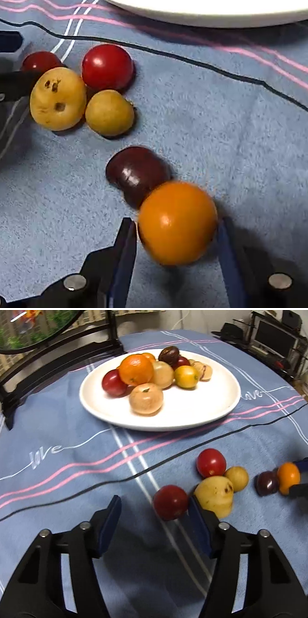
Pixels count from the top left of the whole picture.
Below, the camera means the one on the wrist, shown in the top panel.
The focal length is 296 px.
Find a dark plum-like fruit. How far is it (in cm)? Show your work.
Position in the image: (137, 174)
Opposite edges: (118, 189), (156, 154)
Size in the image = √((156 - 118)² + (189 - 154)²) = 52 px
Actual size ≈ 2.5 cm
Depth = focal length · actual size / size in the image = 296 · 2.5 / 52 = 14.2 cm
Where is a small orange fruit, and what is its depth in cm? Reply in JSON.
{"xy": [177, 222], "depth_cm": 10.4}
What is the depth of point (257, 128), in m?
0.151
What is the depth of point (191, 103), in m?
0.168
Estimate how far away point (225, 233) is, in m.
0.106
